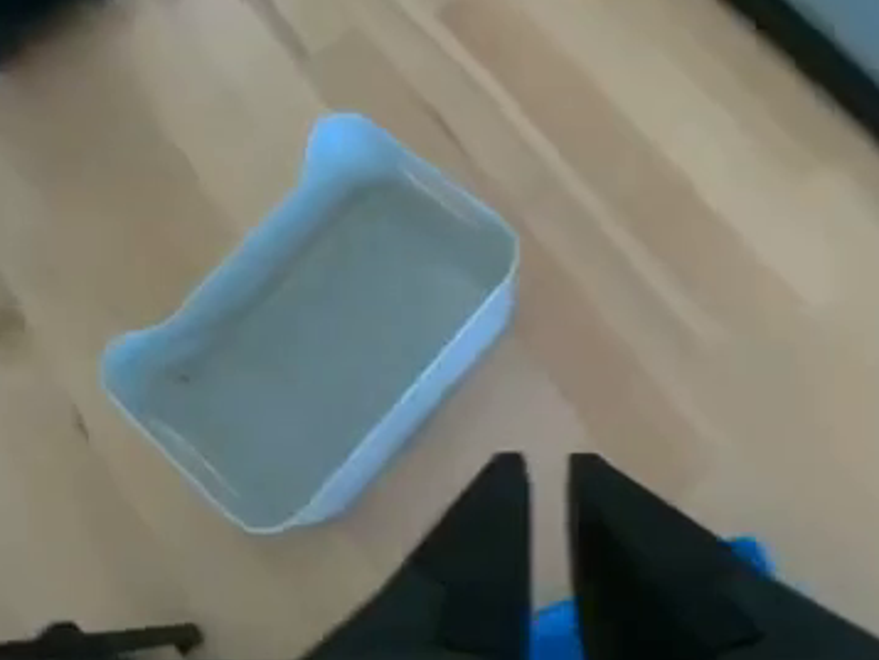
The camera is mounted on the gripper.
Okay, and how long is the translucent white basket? ~23.6 centimetres
